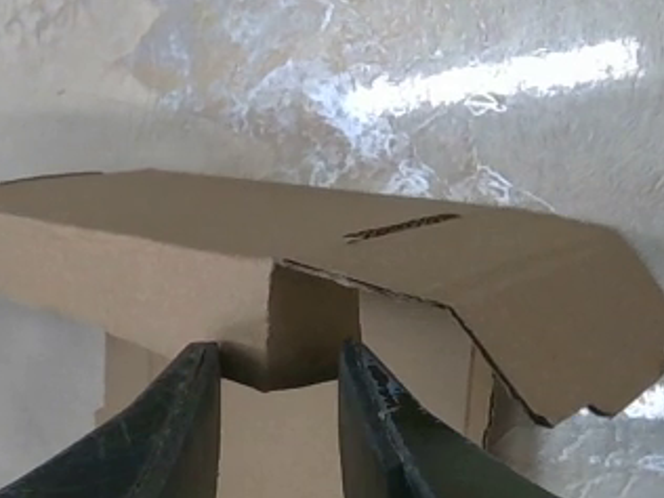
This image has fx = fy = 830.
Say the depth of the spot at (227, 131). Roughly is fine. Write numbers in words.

twenty-five centimetres

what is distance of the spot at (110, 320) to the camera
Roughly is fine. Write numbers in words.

seventeen centimetres

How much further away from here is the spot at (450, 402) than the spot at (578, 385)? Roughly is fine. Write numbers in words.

seven centimetres

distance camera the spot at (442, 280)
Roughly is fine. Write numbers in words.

fourteen centimetres

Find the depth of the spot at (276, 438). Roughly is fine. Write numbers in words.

twenty-six centimetres

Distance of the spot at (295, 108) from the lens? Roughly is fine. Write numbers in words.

twenty-four centimetres

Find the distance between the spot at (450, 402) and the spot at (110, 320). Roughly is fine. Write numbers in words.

nine centimetres

